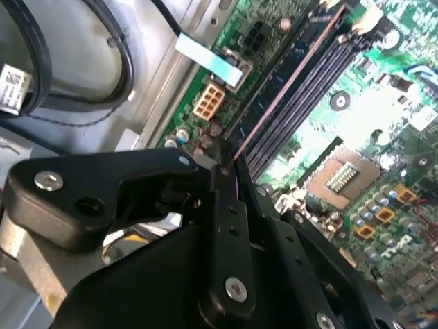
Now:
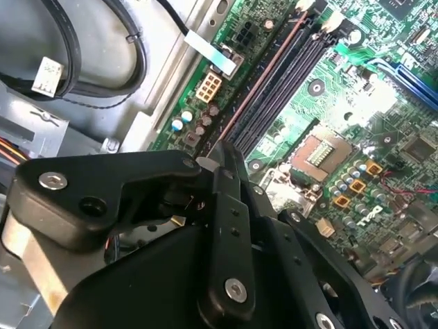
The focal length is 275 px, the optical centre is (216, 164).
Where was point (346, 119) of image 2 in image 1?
[374, 137]
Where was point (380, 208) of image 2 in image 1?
[409, 238]
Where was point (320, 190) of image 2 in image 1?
[340, 219]
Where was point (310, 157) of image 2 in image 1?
[329, 181]
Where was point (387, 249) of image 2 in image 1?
[416, 283]
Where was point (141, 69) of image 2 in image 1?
[127, 78]
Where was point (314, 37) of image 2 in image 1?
[340, 40]
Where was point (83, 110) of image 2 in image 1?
[58, 129]
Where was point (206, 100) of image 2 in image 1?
[206, 117]
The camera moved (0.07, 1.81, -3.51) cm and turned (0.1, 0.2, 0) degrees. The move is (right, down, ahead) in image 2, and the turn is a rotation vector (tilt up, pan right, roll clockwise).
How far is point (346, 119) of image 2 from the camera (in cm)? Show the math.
Same point in image 1: (374, 137)
Lens distortion: small
Corrected for the turn = (374, 137) rotated by (-0.1, -0.2, 0) degrees = (373, 138)
Shift in x = 373 - 346 = 27 px
Pixels from centre = 373 - 216 = 157 px
Depth = (focal length * move right - pixels from centre * move ahead) / shift = (275 * 0.07 - 157 * (-3.51)) / 27 = (19.25 - (-551.07)) / 27 = 570.32 / 27 = 21.1 cm
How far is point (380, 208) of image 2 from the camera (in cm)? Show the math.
Same point in image 1: (409, 238)
Lens distortion: small
Corrected for the turn = (409, 238) rotated by (-0.1, -0.2, 0) degrees = (408, 238)
Shift in y = 238 - 208 = 30 px
Pixels from centre = 238 - 164 = 74 px
Depth = (focal length * move down - pixels from centre * move ahead) / shift = (275 * 1.81 - 74 * (-3.51)) / 30 = (497.75 - (-259.74)) / 30 = 757.49 / 30 = 25.2 cm
